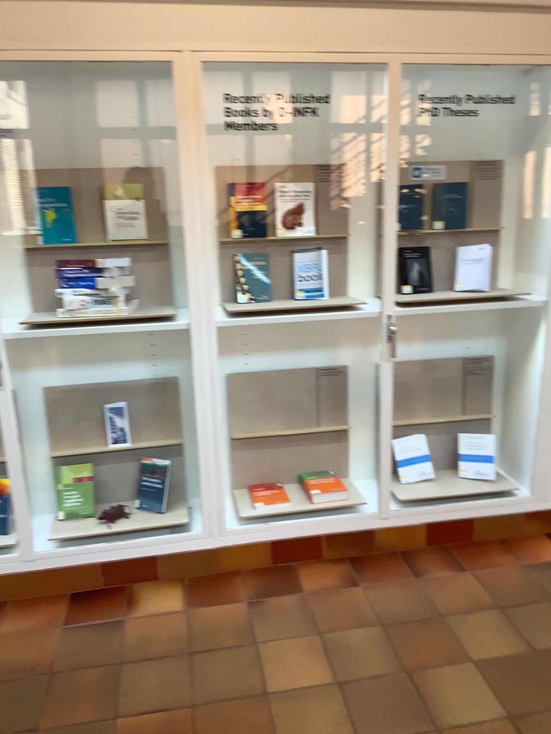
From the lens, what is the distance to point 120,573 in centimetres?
267

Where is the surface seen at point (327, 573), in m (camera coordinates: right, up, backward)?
(0.23, -0.95, -2.70)

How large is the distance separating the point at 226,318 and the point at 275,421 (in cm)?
68

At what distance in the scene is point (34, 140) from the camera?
2559 mm

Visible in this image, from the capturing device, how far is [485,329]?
10.4ft

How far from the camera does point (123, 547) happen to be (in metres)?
2.68

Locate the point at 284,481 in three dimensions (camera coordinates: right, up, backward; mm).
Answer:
(49, -617, -3066)

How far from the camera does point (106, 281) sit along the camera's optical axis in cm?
251

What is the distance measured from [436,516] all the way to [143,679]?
4.94 feet

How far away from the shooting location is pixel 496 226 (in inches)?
118

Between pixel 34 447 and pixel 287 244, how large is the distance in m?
1.51

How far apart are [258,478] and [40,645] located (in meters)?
1.21

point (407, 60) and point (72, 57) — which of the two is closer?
point (72, 57)

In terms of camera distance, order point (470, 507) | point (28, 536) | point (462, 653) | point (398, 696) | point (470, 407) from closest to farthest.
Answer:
1. point (398, 696)
2. point (462, 653)
3. point (28, 536)
4. point (470, 507)
5. point (470, 407)

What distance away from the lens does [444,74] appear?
2.80 metres

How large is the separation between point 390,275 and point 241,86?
105cm

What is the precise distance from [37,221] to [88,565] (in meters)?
1.49

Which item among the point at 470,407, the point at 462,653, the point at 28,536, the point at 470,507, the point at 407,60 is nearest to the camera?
the point at 462,653

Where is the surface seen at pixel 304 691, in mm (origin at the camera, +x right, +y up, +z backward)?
(101, -1121, -2059)

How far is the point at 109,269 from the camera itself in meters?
2.54

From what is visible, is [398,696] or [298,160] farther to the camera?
[298,160]

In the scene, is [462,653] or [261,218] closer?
[462,653]

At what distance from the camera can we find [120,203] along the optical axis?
2.62 meters
